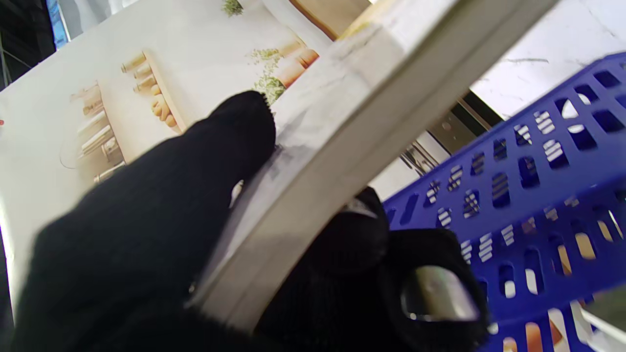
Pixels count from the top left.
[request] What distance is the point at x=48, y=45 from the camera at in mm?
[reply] 3693 mm
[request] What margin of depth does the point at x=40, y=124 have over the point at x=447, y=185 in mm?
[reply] 658 mm
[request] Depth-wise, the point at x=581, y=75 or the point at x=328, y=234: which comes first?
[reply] the point at x=328, y=234
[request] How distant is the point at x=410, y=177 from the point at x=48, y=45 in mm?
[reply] 5305 mm
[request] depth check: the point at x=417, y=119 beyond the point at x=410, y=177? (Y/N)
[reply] N
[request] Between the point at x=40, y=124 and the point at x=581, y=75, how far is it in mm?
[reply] 1328 mm
